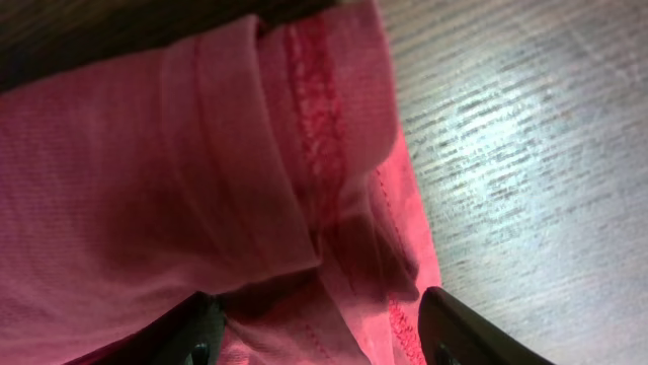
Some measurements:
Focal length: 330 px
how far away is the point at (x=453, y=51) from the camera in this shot 2.8in
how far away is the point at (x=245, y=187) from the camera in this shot 2.6in
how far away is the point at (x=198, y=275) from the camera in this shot 3.3in
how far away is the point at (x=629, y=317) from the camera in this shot 4.9in
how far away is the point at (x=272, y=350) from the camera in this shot 4.1in
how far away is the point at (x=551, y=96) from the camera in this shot 3.1in
